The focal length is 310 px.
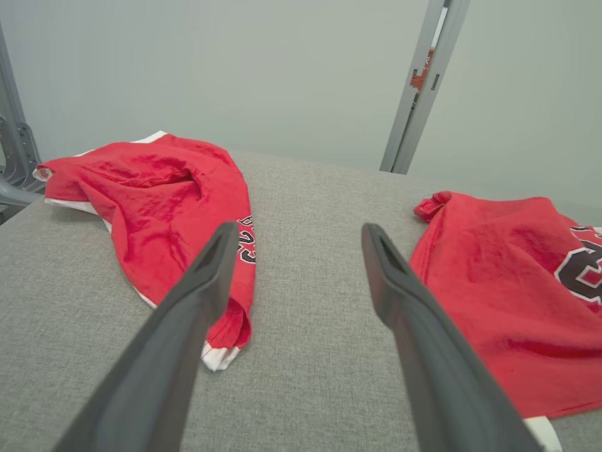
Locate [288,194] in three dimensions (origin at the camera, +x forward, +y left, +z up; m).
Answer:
(0.374, 0.016, 0.039)

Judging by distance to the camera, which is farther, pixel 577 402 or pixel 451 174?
pixel 451 174

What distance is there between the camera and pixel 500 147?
0.776m

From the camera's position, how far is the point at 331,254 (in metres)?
0.294

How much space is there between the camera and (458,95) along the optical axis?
0.712 meters

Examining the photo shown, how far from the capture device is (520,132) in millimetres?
753

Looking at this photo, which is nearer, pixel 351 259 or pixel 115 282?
pixel 115 282

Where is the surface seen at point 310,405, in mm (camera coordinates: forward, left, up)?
(191, -6, -111)

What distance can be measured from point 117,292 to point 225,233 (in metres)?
0.184

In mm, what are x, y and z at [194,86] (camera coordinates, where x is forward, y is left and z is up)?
(719, 258, 339)

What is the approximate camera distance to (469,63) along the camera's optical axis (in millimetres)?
673

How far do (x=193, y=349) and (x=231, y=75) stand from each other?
2.467ft

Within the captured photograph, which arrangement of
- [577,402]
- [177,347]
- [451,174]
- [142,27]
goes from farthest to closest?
1. [451,174]
2. [142,27]
3. [577,402]
4. [177,347]

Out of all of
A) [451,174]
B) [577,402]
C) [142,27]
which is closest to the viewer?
[577,402]

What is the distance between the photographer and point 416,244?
326mm

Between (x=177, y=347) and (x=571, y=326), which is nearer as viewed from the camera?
(x=177, y=347)

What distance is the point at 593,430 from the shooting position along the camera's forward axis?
0.202 m

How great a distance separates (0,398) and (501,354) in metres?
0.323

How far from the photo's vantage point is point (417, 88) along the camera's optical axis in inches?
27.84

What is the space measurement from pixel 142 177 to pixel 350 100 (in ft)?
1.874

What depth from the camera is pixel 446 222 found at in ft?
1.042

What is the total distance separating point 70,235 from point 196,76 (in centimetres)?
56.7

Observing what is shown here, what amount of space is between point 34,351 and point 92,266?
0.076 meters
